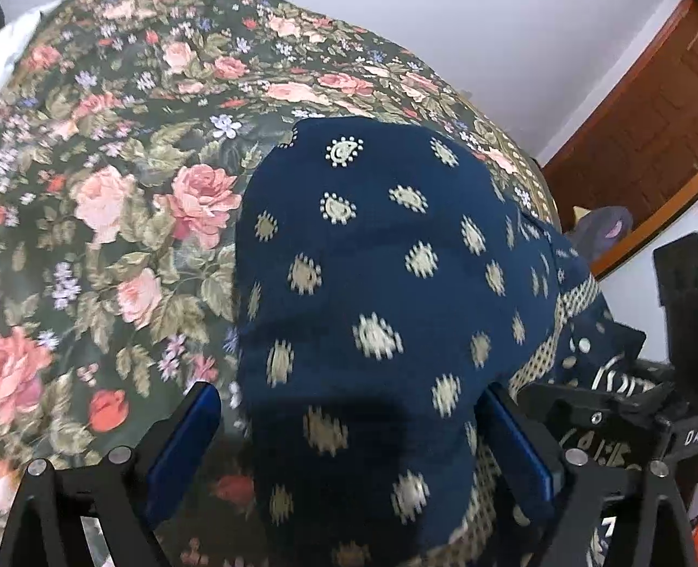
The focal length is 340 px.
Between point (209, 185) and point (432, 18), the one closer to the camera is point (209, 185).
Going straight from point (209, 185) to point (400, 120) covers 0.190 meters.
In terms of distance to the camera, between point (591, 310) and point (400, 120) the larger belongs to point (400, 120).
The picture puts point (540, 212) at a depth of 0.355 meters.
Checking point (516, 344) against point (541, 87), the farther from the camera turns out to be point (541, 87).
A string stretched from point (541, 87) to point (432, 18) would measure 0.818 meters.
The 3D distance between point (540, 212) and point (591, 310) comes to 0.230 meters.
